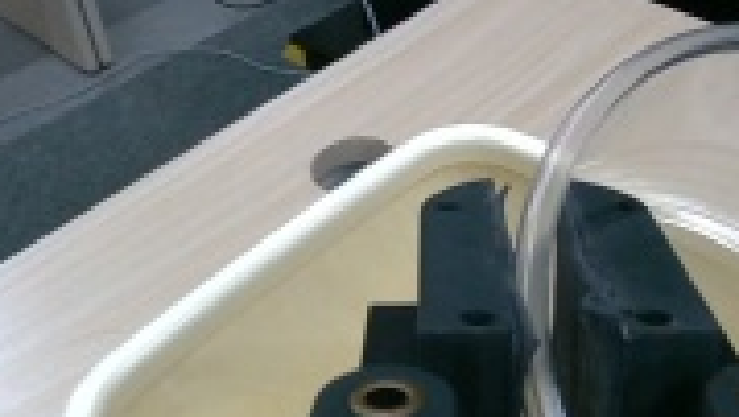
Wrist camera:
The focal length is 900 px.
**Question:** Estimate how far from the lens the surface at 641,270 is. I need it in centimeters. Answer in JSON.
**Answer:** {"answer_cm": 8.9}

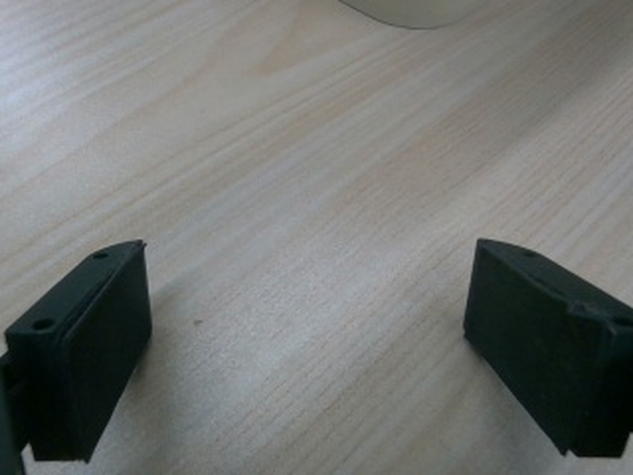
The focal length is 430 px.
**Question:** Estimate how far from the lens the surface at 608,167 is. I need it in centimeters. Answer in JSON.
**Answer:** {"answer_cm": 14.0}

